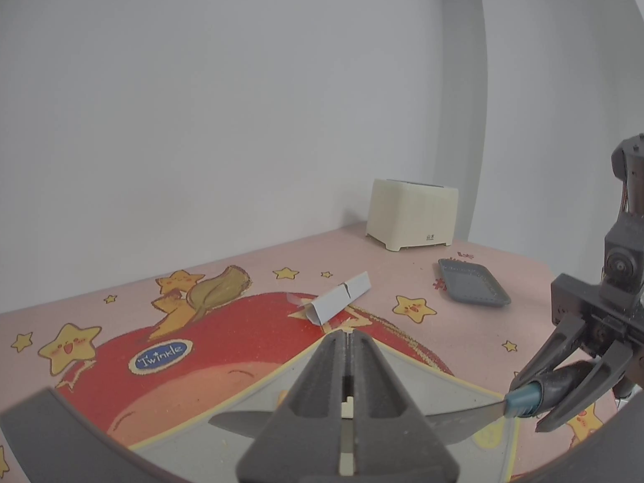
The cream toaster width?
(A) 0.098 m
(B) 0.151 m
(B) 0.151 m
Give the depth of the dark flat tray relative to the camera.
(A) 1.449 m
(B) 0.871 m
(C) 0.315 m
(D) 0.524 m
(C) 0.315 m
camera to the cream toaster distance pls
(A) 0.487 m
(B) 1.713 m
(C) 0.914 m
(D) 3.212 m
(A) 0.487 m
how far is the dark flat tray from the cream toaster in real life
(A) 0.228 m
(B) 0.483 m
(A) 0.228 m
